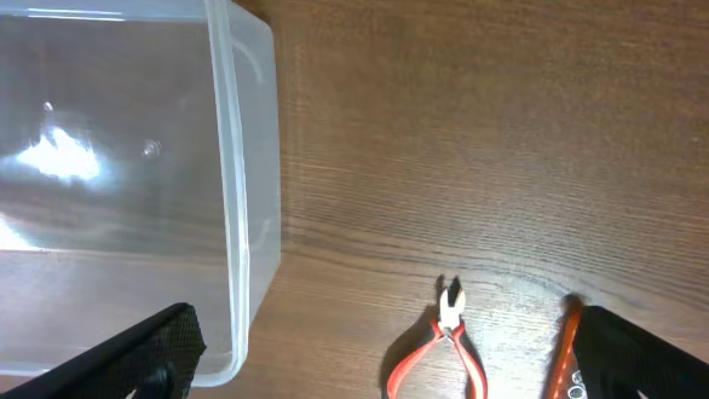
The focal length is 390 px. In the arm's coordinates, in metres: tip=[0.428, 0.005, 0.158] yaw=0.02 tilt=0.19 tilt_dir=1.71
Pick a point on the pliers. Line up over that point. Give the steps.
Pliers: at (448, 328)
Where the gripper would land: (390, 172)
Gap right in the picture ≈ 0.043 m
Gap up in the picture ≈ -0.113 m
Picture right, in the arm's axes = (cos(yaw), sin(yaw)) = (cos(0.02), sin(0.02)) = (1.000, 0.020)
Picture up, in the arm's axes = (-sin(yaw), cos(yaw)) = (-0.020, 1.000)
Move = gap right × picture right + gap up × picture up = 0.043 × (1.000, 0.020) + (-0.113) × (-0.020, 1.000) = (0.045, -0.112) m
Target = tip + move = (0.428, 0.005) + (0.045, -0.112) = (0.473, -0.107) m
Distance to move = √(0.045² + (-0.112)²) = 0.121 m
Already lined up (within 0.02 m)? 0.121 ≥ 0.02, so no
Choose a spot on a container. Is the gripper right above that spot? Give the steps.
Container: at (140, 145)
Where the gripper would land: (390, 172)
Gap right in the picture ≈ -0.166 m
Gap up in the picture ≈ 0.015 m
Picture right, in the arm's axes = (cos(yaw), sin(yaw)) = (cos(0.02), sin(0.02)) = (1.000, 0.020)
Picture up, in the arm's axes = (-sin(yaw), cos(yaw)) = (-0.020, 1.000)
Move = gap right × picture right + gap up × picture up = -0.166 × (1.000, 0.020) + 0.015 × (-0.020, 1.000) = (-0.166, 0.012) m
Target = tip + move = (0.428, 0.005) + (-0.166, 0.012) = (0.262, 0.017) m
Distance to move = √((-0.166)² + 0.012²) = 0.166 m
Lined up (within 0.02 m)? 0.166 ≥ 0.02, so no
